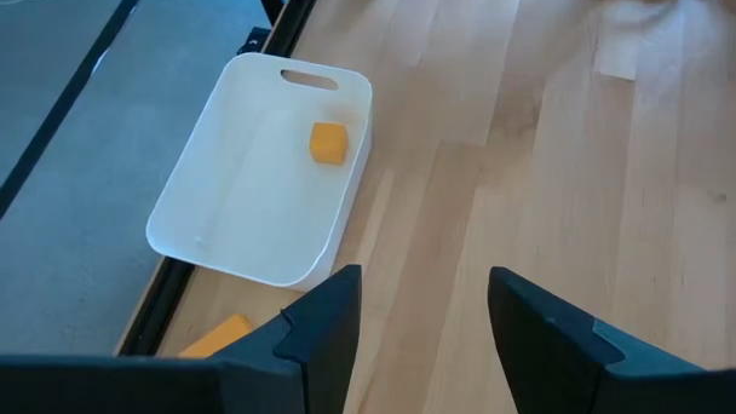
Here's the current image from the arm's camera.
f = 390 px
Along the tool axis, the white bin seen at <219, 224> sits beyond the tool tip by 0.27 m.
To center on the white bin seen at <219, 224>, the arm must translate left.
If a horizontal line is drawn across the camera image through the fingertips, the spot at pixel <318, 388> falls below it.
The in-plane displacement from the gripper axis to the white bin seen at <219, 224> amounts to 0.18 m to the left and 0.09 m down.
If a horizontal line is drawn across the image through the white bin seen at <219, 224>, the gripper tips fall below it.
